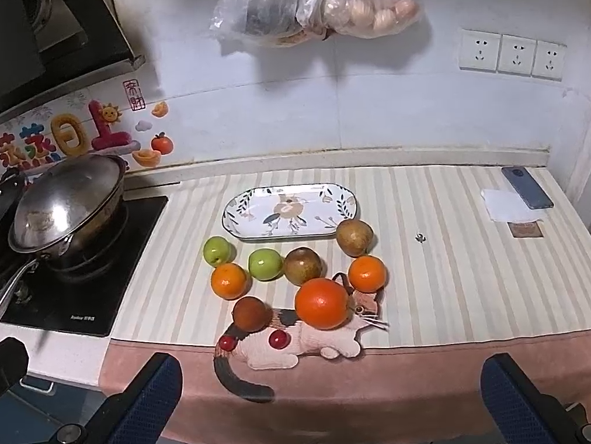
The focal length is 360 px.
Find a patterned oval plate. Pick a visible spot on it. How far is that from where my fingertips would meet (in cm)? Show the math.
Where the fingertips would meet: pixel (335, 352), depth ≈ 12.9 cm
Patterned oval plate: pixel (282, 210), depth ≈ 74.5 cm
Forward = object depth - fingertip depth = 74.5 - 12.9 = 61.6 cm
Right of the fingertips ≈ -10.4 cm
Down from the fingertips ≈ -12.5 cm
Total distance = √(forward² + right² + down²) = √(61.6² + (-10.4)² + (-12.5)²) = 63.7 cm
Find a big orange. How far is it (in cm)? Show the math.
Location: (322, 302)
Edges: (295, 303), (347, 303)
Size in the image = 347 - 295 = 52 px
True size ≈ 7.9 cm
Distance from the camera = focal length × true size / size in the image = 360 × 7.9 / 52 = 54.7 cm
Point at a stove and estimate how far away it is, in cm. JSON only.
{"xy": [65, 297], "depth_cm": 62.2}
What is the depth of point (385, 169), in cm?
83.5
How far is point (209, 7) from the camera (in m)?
0.559
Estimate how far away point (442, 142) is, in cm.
80.7
